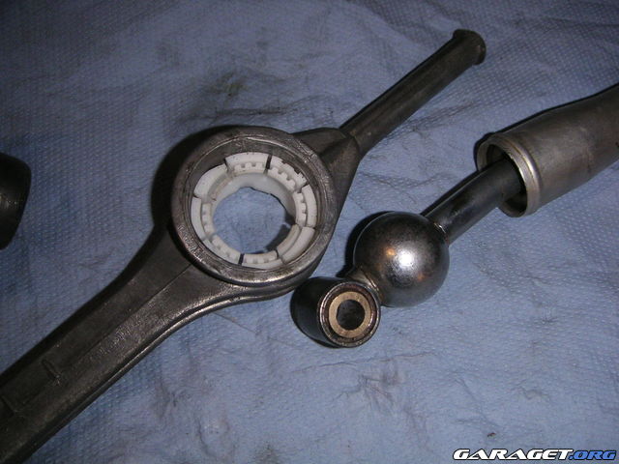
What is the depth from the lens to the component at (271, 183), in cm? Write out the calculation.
Edges: (190, 210), (317, 210)
Physical size across the view ≈ 4.2 cm
Size in the image = 317 - 190 = 127 px
Focal length ≈ 680 px
Distance from the camera = focal length × physical size / size in the image = 680 × 4.2 / 127 = 22.5 cm
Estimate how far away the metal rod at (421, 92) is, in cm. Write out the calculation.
Edges: (353, 140), (480, 36)
Physical size across the view ≈ 6.0 cm
Size in the image = √((480 - 353)² + (140 - 36)²) = 164 px
Distance from the camera = focal length × physical size / size in the image = 680 × 6.0 / 164 = 24.9 cm
